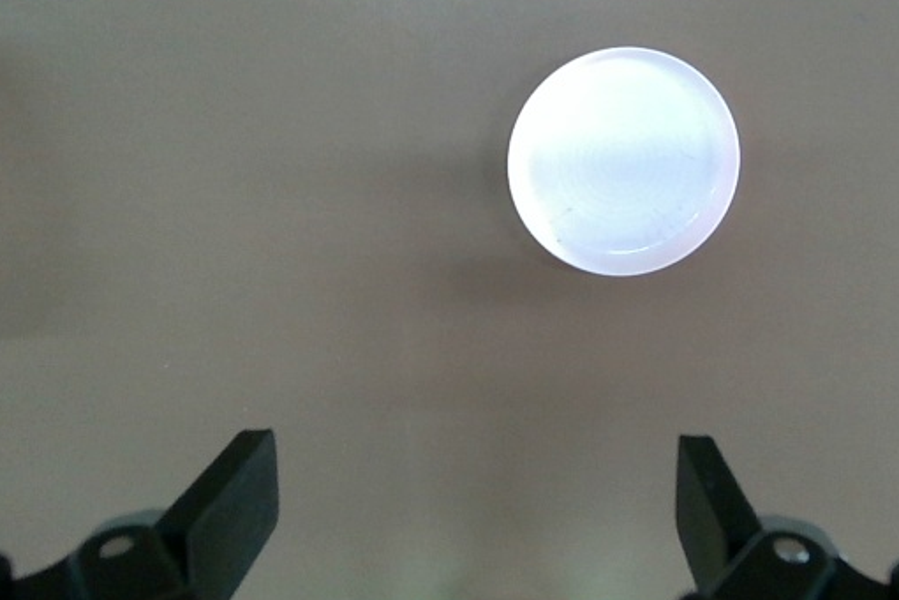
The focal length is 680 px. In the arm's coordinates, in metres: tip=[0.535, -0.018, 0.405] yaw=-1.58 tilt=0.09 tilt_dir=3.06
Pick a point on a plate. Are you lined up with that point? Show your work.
Plate: pixel (623, 147)
Going straight down, the gripper lands at: (512, 174)
Gap right in the image ≈ 0.090 m
Gap up in the image ≈ 0.021 m
Image right, in the arm's axes = (cos(yaw), sin(yaw)) = (cos(-1.58), sin(-1.58)) = (-0.009, -1.000)
Image up, in the arm's axes = (-sin(yaw), cos(yaw)) = (1.000, -0.009)
Move = gap right · image right + gap up · image up = 0.090 · (-0.009, -1.000) + 0.021 · (1.000, -0.009) = (0.020, -0.090) m
Goal = tip + move = (0.535, -0.018) + (0.020, -0.090) = (0.555, -0.108) m
Distance to move = √(0.020² + (-0.090)²) = 0.092 m
Lined up (within 0.02 m)? 0.092 ≥ 0.02, so no
